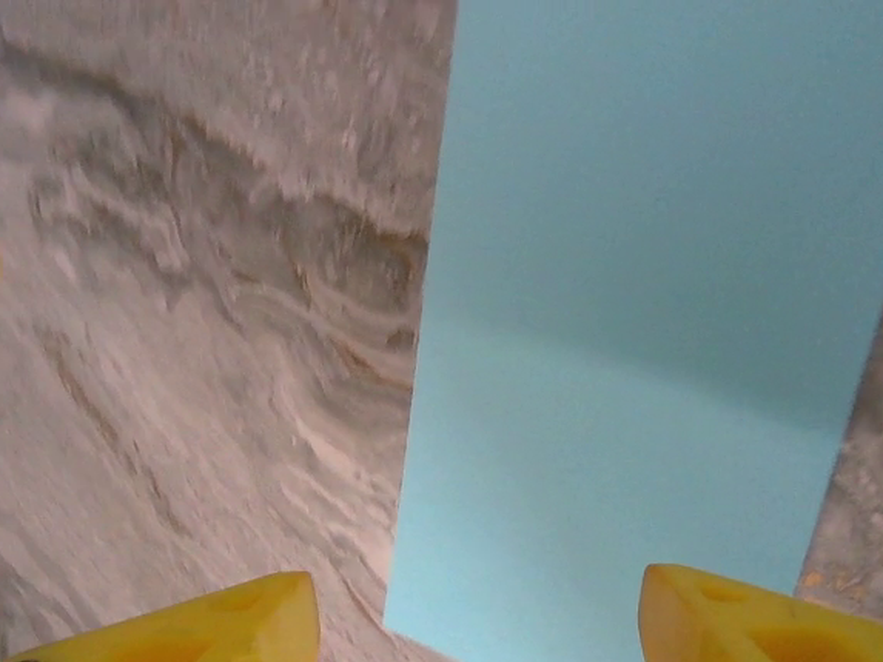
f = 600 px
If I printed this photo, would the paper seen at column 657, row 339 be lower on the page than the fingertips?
No.
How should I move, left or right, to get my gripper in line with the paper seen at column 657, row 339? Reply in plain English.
The side of the gripper that the paper seen at column 657, row 339 is on is the right.
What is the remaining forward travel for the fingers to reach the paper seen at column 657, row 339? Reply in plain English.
The paper seen at column 657, row 339 lies ahead of the gripper tips, along the gripper axis, by 6.1cm.
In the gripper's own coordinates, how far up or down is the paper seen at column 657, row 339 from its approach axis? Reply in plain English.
In the wrist camera image, the vertical offset of the paper seen at column 657, row 339 from the gripper's pointing line is 1.8cm up.
